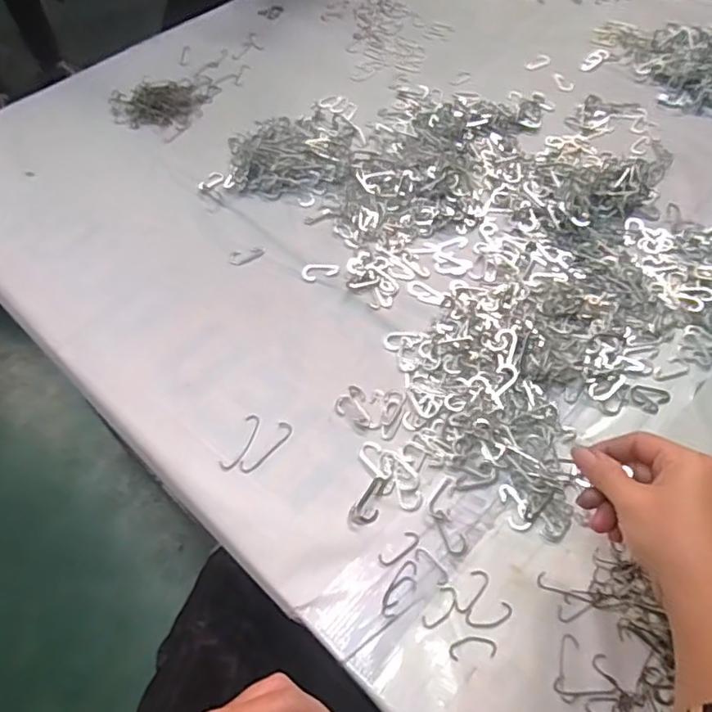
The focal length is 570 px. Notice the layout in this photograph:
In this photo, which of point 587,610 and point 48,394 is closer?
point 587,610

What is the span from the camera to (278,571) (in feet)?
1.368

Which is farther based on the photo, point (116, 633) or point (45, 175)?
point (116, 633)

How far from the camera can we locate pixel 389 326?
1.769 feet

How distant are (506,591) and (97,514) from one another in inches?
44.18

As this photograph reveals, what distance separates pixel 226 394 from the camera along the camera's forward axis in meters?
0.497

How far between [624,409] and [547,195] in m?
0.258

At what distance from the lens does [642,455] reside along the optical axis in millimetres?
360

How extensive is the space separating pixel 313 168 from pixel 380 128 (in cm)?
12.2

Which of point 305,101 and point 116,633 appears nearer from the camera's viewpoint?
point 305,101

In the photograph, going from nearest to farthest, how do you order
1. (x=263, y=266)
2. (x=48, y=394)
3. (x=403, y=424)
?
(x=403, y=424), (x=263, y=266), (x=48, y=394)

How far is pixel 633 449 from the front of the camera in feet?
1.201

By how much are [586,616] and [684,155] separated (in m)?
0.564

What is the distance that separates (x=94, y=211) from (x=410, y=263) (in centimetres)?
34.8

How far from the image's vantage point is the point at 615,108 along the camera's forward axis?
73.6cm

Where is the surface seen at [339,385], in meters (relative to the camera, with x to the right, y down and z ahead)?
(-0.015, 0.026, 0.503)

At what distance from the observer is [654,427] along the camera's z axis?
1.581 ft

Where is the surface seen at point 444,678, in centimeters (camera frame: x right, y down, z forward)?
(5.9, 21.4, 37.9)

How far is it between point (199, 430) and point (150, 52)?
24.55 inches

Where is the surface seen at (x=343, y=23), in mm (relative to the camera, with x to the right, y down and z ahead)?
(-19, -508, 869)

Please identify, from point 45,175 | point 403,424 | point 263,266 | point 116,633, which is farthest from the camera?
point 116,633

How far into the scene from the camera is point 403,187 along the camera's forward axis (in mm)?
627

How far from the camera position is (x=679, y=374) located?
0.511 meters
